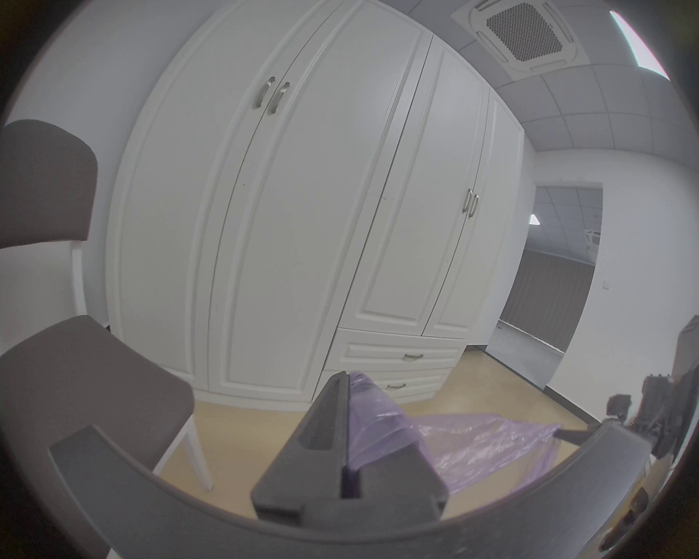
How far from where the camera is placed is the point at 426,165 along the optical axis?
56.1 centimetres

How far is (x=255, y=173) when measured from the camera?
41.3cm

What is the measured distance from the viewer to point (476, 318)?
2.950ft

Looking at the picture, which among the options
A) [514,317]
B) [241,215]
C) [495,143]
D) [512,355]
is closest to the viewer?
[241,215]

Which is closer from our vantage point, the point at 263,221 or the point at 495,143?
the point at 263,221

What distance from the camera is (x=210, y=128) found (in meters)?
0.332

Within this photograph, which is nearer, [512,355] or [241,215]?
[241,215]

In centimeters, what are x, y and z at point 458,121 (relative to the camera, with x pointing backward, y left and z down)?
(-54.6, -43.9, -64.0)

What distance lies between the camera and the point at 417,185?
571mm

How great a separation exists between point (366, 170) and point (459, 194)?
40.7cm

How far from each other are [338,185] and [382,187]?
140mm

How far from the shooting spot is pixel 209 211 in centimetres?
40.0

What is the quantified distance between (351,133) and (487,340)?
274.8 centimetres

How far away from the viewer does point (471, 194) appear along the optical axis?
0.657m

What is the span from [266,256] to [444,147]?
719 millimetres

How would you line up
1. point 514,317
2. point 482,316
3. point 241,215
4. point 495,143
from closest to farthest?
point 241,215, point 495,143, point 482,316, point 514,317

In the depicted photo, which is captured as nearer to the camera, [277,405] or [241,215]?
[241,215]

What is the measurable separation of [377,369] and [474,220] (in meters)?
0.756

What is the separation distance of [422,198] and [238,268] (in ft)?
2.023

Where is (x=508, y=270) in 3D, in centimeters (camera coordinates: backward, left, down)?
(-187.9, -193.2, -12.0)

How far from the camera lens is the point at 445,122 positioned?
1.744 feet

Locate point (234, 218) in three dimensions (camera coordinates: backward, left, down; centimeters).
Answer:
(-42.8, 29.7, -15.9)

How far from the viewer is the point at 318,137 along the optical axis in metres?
0.435
